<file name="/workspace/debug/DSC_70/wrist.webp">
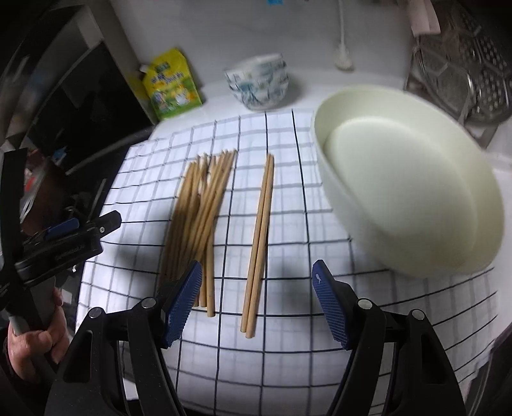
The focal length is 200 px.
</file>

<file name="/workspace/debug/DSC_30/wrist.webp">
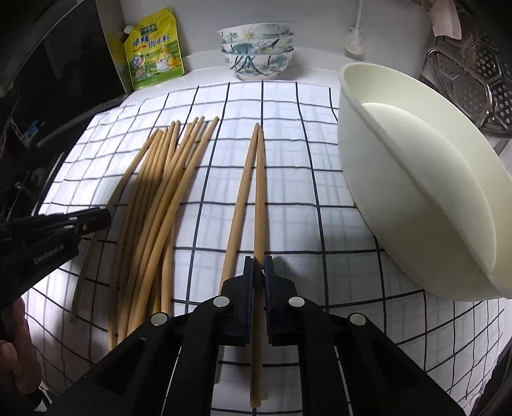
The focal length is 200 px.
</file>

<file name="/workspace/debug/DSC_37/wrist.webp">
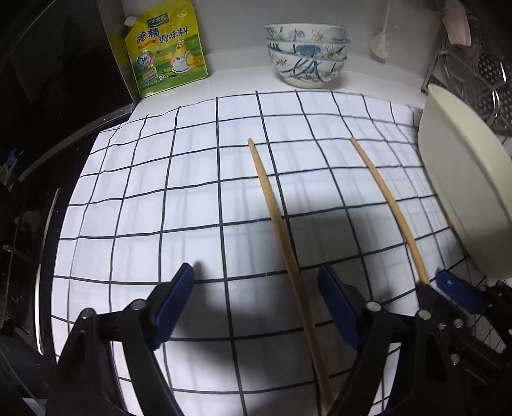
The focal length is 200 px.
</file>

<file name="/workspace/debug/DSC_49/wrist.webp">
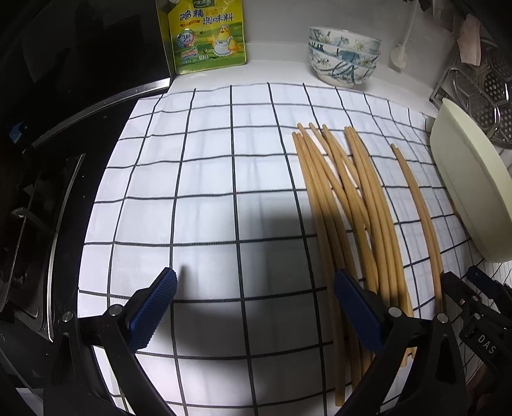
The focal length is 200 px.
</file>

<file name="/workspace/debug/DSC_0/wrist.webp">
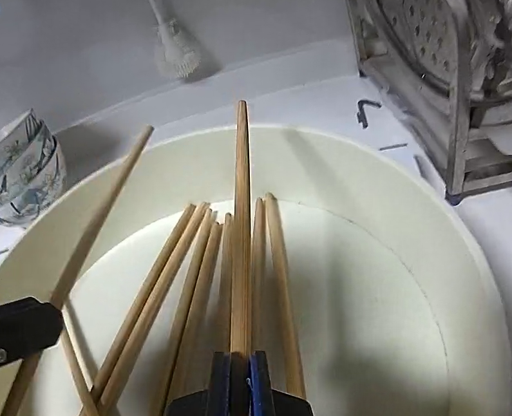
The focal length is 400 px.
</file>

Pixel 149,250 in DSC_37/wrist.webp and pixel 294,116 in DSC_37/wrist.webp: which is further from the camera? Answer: Pixel 294,116 in DSC_37/wrist.webp
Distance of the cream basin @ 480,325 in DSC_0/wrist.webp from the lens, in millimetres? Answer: 135 mm
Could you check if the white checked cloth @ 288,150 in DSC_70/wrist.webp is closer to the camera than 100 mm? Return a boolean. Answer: False
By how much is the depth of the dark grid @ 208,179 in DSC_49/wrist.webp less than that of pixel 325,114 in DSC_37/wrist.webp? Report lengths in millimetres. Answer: 37 mm
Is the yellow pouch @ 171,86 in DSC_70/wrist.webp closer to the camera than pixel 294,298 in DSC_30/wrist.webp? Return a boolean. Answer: False
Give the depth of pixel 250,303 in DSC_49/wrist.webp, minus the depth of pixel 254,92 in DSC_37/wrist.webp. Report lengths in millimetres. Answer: -85 mm
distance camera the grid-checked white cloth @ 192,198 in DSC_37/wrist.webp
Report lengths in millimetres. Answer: 151 mm
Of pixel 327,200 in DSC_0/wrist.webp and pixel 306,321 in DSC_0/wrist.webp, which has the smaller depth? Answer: Pixel 306,321 in DSC_0/wrist.webp
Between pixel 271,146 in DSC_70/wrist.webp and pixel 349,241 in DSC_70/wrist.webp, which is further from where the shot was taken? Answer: Pixel 271,146 in DSC_70/wrist.webp
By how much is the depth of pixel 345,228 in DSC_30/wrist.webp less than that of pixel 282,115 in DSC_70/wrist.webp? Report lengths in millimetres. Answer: 164 mm
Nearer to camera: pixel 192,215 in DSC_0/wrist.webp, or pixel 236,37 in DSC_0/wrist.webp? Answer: Pixel 192,215 in DSC_0/wrist.webp
